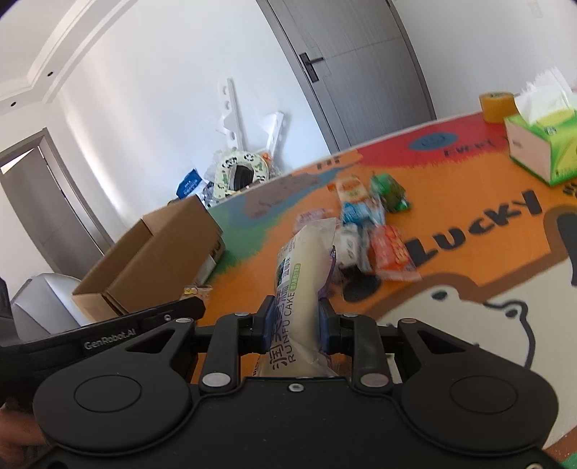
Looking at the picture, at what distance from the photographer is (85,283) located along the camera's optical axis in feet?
0.990

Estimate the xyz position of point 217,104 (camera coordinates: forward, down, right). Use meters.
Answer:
(1.755, -0.992, -0.583)

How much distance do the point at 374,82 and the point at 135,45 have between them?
6.235ft

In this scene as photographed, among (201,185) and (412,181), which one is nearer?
(412,181)

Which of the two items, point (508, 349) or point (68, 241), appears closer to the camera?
point (508, 349)

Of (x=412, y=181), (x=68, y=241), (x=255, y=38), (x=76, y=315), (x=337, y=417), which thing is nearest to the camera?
(x=337, y=417)

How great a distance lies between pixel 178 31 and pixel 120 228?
2.026m

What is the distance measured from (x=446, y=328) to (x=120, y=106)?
101.62 inches

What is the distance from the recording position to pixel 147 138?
75.89 inches

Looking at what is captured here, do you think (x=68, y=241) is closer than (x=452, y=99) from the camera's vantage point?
No

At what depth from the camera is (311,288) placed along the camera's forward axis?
0.130 metres

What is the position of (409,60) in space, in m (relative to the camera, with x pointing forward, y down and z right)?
(1.456, -1.243, 0.785)

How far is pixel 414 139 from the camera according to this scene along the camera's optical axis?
45.5cm

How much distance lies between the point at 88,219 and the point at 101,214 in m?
0.162

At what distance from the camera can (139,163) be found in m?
2.063

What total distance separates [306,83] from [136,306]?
1.817 metres

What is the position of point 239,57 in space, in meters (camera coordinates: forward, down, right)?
(1.554, -1.266, -0.400)

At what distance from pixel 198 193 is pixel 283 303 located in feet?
6.764

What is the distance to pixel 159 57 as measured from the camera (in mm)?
1537

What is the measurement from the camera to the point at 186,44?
1.491 m

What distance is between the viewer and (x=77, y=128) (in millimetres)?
1858

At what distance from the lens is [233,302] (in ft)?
0.944

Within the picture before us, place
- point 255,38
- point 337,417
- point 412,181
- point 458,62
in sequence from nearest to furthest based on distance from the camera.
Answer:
1. point 337,417
2. point 412,181
3. point 458,62
4. point 255,38
